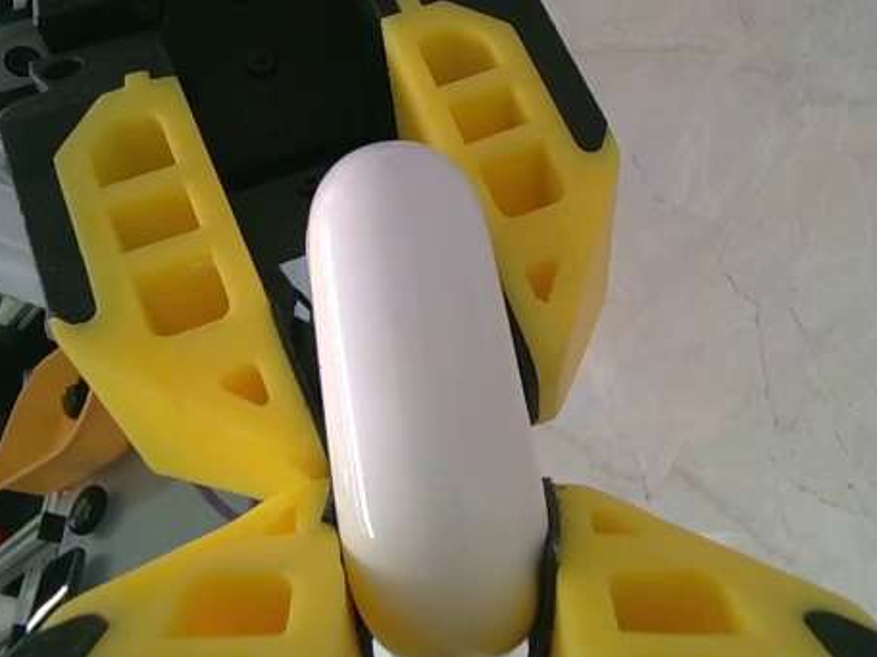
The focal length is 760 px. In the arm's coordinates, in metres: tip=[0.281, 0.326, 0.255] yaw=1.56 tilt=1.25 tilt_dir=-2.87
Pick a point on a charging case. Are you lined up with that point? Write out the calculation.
Charging case: pixel (420, 400)
Going straight down, the gripper lands at: (451, 533)
Error right in the image ≈ 0.016 m, ignoring height (the point only appears left of the landing spot because of the viewpoint)
Error up in the image ≈ 0.004 m
Image right, in the arm's axes = (cos(yaw), sin(yaw)) = (cos(1.56), sin(1.56)) = (0.011, 1.000)
Image up, in the arm's axes = (-sin(yaw), cos(yaw)) = (-1.000, 0.011)
Move = error right × image right + error up × image up = 0.016 × (0.011, 1.000) + 0.004 × (-1.000, 0.011) = (-0.004, 0.016) m
New position = tip + move = (0.281, 0.326) + (-0.004, 0.016) = (0.277, 0.342) m
Distance to move = √((-0.004)² + 0.016²) = 0.016 m
Lined up (within 0.02 m)? 0.016 < 0.02, so yes
